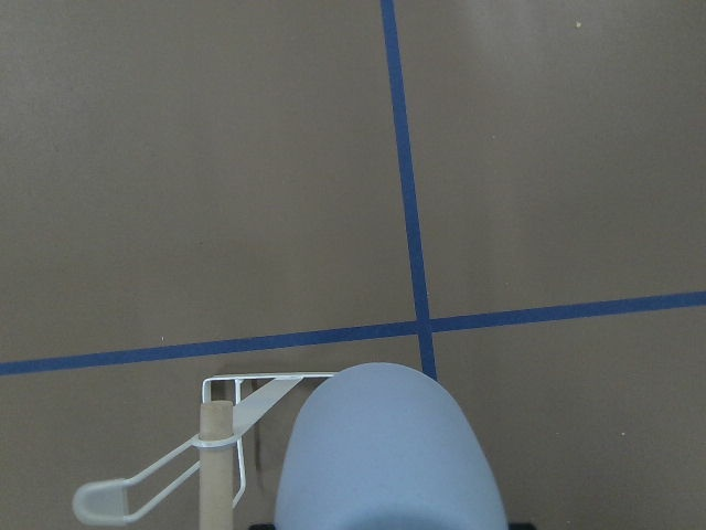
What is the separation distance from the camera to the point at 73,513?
1.301 feet

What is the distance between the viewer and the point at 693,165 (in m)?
0.365

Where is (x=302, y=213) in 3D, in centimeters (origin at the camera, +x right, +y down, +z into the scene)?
(-3.8, -4.1, 39.1)

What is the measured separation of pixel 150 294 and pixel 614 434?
14.10 inches

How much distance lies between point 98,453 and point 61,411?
0.045 meters

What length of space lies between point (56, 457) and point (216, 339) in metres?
0.159

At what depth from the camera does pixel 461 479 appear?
0.131 metres

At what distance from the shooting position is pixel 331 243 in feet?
1.271

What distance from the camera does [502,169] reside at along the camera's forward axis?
378 millimetres

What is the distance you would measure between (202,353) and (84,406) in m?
0.104

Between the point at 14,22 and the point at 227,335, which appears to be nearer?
the point at 227,335

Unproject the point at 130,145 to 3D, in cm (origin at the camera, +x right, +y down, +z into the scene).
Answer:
(-17.7, -9.7, 40.8)

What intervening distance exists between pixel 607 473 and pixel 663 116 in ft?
0.847

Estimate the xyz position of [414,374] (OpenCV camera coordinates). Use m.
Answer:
(0.020, 0.036, 0.170)

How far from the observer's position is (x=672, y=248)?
1.192 feet

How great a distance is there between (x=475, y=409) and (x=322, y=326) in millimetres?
127

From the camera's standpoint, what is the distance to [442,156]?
38.3 cm

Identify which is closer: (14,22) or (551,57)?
(551,57)

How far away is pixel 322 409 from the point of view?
0.157 meters

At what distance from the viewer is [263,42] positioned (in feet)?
1.317

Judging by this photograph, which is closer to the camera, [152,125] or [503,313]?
[503,313]
